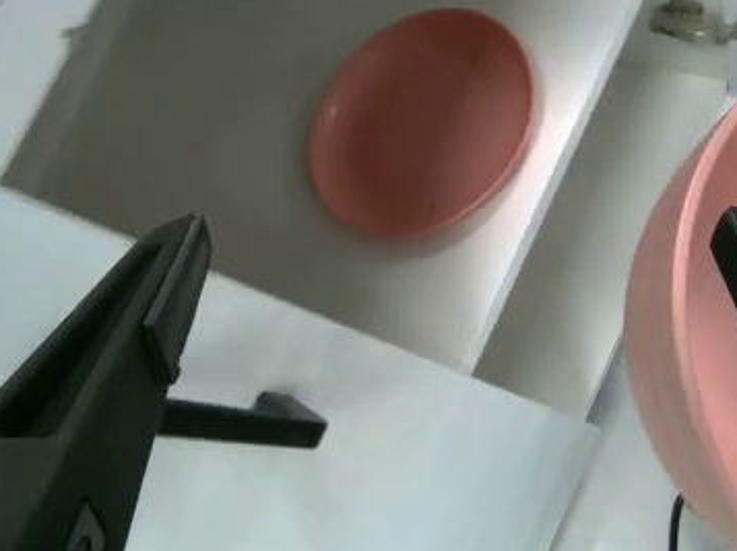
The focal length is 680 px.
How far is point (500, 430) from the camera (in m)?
0.420
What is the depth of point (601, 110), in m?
0.694
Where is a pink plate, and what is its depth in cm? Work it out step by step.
Position in the image: (426, 112)
Edges: (335, 212), (512, 36)
Apparent span = √((512 - 335)² + (212 - 36)²) = 250 px
True span ≈ 16.4 cm
Distance = focal length × true span / apparent span = 680 × 16.4 / 250 = 44.6 cm
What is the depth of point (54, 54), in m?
0.152
